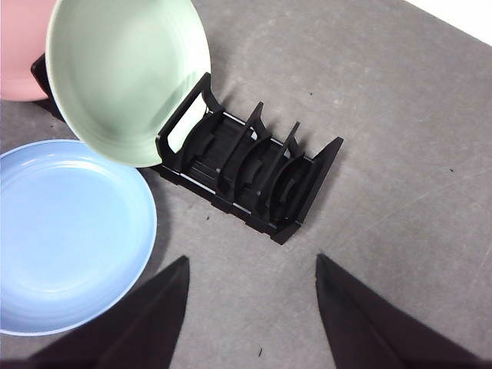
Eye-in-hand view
How much further along its pointing direction must the tool tip go to reach the level of the rack @ (253, 168)?
(A) 14.6 cm
(B) 7.0 cm
(C) 3.4 cm
(D) 30.2 cm
-> D
How much further along its pointing direction must the tool tip go to reach the level of the blue plate @ (65, 235)?
(A) 15.4 cm
(B) 10.7 cm
(C) 22.2 cm
(D) 7.4 cm
-> C
The blue plate @ (65, 235) — left of the gripper or not?
(A) Yes
(B) No
-> A
gripper axis vs the rack @ (253, 168): inside 3.3 cm?
(A) Yes
(B) No
-> B
